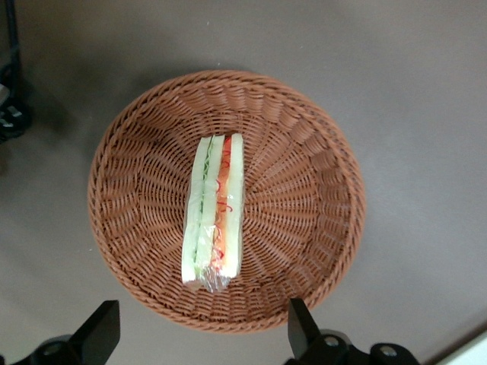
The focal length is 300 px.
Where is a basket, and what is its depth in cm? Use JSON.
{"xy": [304, 152], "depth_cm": 33.0}
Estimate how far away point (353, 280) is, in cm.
38.4
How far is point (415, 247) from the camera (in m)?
0.368
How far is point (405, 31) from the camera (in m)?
0.307
